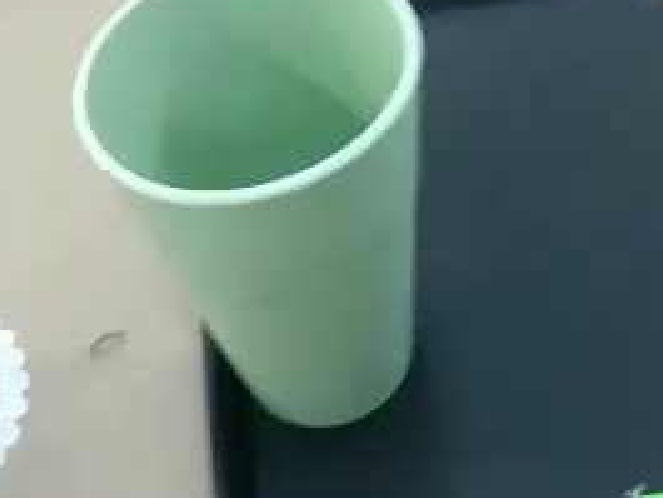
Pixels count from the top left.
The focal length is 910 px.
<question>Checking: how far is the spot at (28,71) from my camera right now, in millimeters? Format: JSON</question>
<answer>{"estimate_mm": 468}</answer>
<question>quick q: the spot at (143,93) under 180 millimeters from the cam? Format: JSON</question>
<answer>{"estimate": false}</answer>
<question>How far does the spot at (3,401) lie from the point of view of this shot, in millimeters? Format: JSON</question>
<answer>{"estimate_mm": 359}</answer>
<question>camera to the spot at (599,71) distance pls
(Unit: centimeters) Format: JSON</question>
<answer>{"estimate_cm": 40.7}</answer>
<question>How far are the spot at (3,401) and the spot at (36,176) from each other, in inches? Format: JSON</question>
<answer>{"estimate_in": 4.7}</answer>
